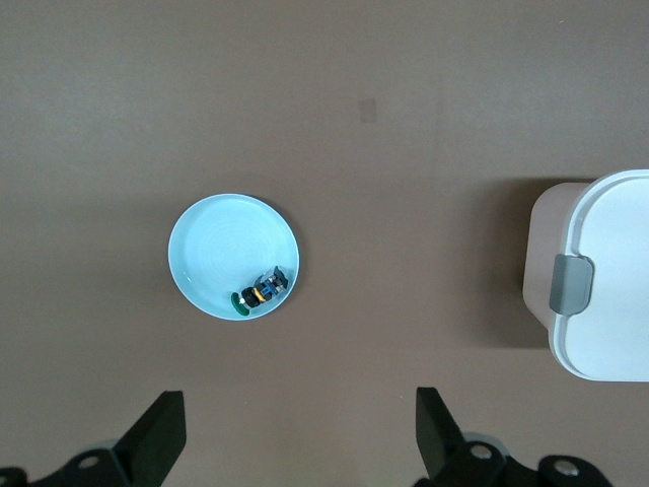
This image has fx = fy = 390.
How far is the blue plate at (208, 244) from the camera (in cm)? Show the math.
Physical size ≈ 18.6 cm
Edges: (168, 257), (299, 257)
Apparent size = 299 - 168 = 131 px
Depth = focal length · physical size / apparent size = 390 · 18.6 / 131 = 55.4 cm
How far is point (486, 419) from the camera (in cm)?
62.0
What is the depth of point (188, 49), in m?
0.507
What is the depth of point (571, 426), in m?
0.621
